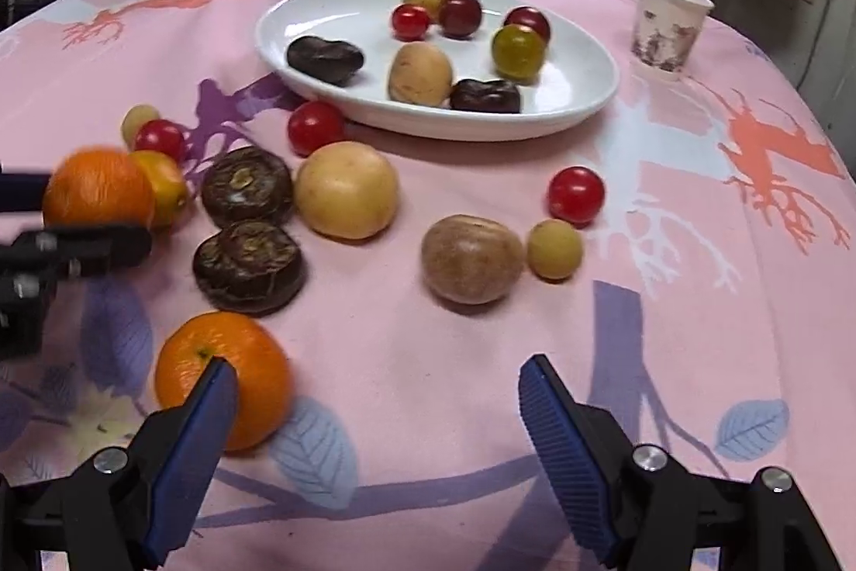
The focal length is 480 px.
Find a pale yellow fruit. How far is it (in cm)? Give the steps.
Position in the image: (346, 191)
Edges: (295, 191), (398, 191)
Span in pixels = 398 - 295 = 103 px
True span ≈ 4.5 cm
Depth = focal length × true span / span in pixels = 480 × 4.5 / 103 = 21.0 cm
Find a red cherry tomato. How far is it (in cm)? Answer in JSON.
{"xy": [574, 194], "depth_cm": 21.6}
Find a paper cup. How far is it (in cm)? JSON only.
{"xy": [674, 12], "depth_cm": 30.8}
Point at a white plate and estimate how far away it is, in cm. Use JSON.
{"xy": [579, 78], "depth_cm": 31.3}
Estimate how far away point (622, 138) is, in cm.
27.9
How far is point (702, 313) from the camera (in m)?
0.18
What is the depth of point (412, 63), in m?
0.24
